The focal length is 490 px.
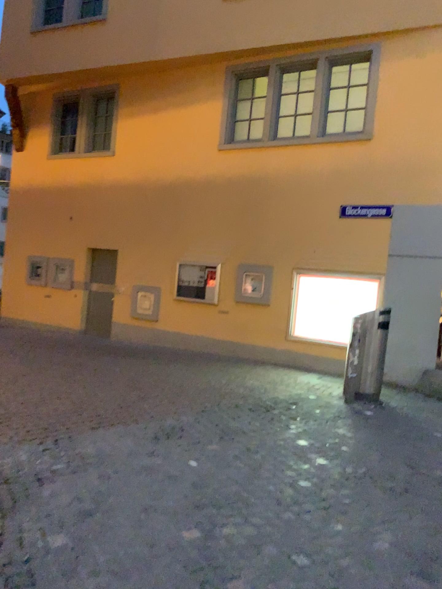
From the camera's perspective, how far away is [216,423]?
464cm

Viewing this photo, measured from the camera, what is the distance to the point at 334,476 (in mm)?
3588

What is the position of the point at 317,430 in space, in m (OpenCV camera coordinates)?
(0.94, 1.37, 4.72)

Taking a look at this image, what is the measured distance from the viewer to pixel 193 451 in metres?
3.87

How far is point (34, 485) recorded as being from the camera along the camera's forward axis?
301 cm

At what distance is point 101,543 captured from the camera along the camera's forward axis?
2432 millimetres

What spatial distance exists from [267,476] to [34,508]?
1.56 m

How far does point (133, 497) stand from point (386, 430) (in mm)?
3000

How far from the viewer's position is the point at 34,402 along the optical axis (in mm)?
4773

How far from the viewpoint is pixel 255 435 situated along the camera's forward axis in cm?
441

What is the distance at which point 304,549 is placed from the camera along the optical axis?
253 cm

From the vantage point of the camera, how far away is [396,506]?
3176 mm

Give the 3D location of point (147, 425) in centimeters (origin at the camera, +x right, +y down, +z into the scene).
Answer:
(-65, 124, 440)

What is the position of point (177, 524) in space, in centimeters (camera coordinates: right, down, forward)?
(-23, 129, 267)

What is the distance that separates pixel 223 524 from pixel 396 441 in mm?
2520
